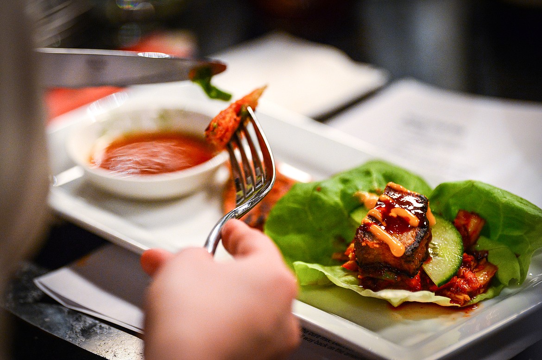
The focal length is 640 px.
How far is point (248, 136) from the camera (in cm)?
35.3
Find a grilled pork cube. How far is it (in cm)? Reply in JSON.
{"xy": [394, 235], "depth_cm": 30.7}
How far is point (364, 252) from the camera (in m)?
0.310
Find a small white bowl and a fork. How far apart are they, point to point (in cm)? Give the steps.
Small white bowl: pixel (142, 123), depth ≈ 43.1 cm
Fork: pixel (246, 174), depth ≈ 35.0 cm
Difference across the image ≈ 8.1 cm
Depth difference = 43.1 - 35.0 = 8.1 cm
Total distance = √(difference across the image² + depth difference²) = √(8.1² + 8.1²) = 11.5 cm
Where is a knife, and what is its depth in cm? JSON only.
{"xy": [115, 67], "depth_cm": 35.6}
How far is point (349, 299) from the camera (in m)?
0.324
